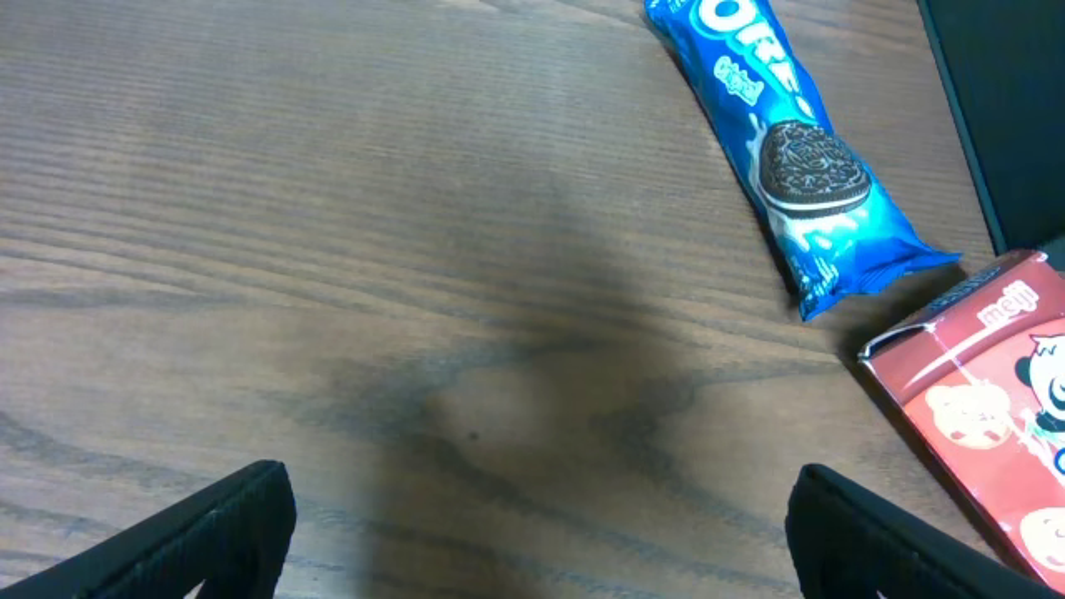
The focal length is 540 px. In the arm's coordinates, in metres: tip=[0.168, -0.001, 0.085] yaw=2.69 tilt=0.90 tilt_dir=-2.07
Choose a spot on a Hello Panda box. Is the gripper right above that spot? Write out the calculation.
Hello Panda box: pixel (967, 365)
Spot straight below the gripper: (514, 522)
Error right in the image ≈ 0.146 m
Error up in the image ≈ 0.047 m
Image right, in the arm's axes = (cos(yaw), sin(yaw)) = (cos(2.69), sin(2.69)) = (-0.900, 0.436)
Image up, in the arm's axes = (-sin(yaw), cos(yaw)) = (-0.436, -0.900)
Move = error right × image right + error up × image up = 0.146 × (-0.900, 0.436) + 0.047 × (-0.436, -0.900) = (-0.152, 0.021) m
Goal = tip + move = (0.168, -0.001) + (-0.152, 0.021) = (0.016, 0.020) m
Length of the move = √((-0.152)² + 0.021²) = 0.153 m
Lined up (within 0.02 m)? 0.153 ≥ 0.02, so no
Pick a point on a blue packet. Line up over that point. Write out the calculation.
Blue packet: pixel (849, 242)
Spot straight below the gripper: (514, 522)
Error right in the image ≈ 0.120 m
Error up in the image ≈ 0.095 m
Image right, in the arm's axes = (cos(yaw), sin(yaw)) = (cos(2.69), sin(2.69)) = (-0.900, 0.436)
Image up, in the arm's axes = (-sin(yaw), cos(yaw)) = (-0.436, -0.900)
Move = error right × image right + error up × image up = 0.120 × (-0.900, 0.436) + 0.095 × (-0.436, -0.900) = (-0.149, -0.033) m
Goal = tip + move = (0.168, -0.001) + (-0.149, -0.033) = (0.019, -0.034) m
Length of the move = √((-0.149)² + (-0.033)²) = 0.153 m
Lined up before moving (within 0.02 m)? 0.153 ≥ 0.02, so no
